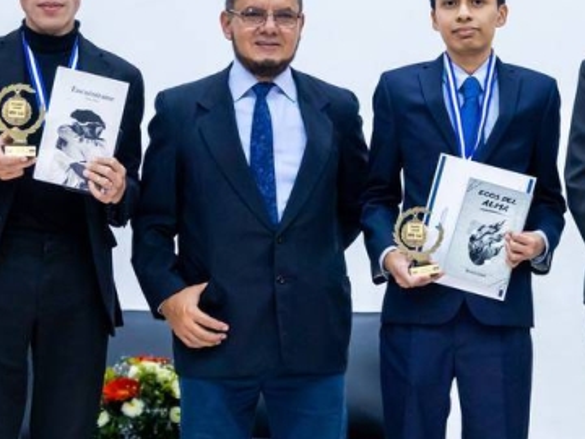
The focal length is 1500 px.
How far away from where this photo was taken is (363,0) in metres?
5.77

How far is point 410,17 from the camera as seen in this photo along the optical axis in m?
5.76

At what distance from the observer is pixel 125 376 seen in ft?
13.9

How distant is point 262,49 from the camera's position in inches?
137

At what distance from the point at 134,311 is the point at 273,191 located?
7.00ft

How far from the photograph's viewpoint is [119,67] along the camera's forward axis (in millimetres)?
3447

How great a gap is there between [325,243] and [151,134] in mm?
490

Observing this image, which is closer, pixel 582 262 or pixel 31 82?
pixel 31 82

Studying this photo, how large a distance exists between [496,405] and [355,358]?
6.47ft

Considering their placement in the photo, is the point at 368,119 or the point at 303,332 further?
the point at 368,119

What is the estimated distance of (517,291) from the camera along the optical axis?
11.1 ft

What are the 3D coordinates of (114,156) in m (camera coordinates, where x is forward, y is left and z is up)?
(3.30, 0.39, 0.14)

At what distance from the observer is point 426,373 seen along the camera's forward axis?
3.36 metres

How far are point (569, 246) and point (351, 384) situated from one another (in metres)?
1.12

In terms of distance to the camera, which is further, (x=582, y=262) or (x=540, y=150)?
(x=582, y=262)

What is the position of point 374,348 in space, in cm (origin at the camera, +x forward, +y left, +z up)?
(538, -30, -46)

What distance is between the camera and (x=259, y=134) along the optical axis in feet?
11.4

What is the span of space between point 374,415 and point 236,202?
74.4 inches

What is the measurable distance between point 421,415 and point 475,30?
2.90ft

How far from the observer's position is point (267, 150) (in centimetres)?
348

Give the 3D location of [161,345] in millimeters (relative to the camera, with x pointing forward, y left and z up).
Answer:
(5326, 462, -446)
